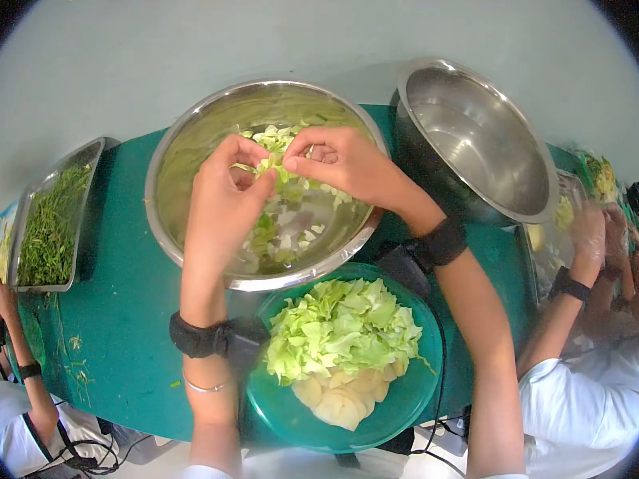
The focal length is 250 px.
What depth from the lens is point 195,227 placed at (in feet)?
0.57

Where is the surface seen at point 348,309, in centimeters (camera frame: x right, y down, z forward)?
(3.4, 7.9, 26.9)

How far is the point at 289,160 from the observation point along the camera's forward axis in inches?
9.15

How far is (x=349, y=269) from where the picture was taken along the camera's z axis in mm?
277

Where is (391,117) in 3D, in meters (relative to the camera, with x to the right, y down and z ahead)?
(0.101, -0.174, 0.306)

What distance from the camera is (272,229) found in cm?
33.1

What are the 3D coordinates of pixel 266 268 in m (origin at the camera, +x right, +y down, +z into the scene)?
(-0.068, 0.037, 0.313)

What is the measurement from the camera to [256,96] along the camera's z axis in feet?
1.01

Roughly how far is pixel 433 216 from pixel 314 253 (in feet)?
0.54

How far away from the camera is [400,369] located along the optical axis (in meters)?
0.29

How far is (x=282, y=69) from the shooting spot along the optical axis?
385mm

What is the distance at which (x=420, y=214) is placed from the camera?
21.0 cm

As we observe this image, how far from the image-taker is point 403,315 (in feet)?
0.89
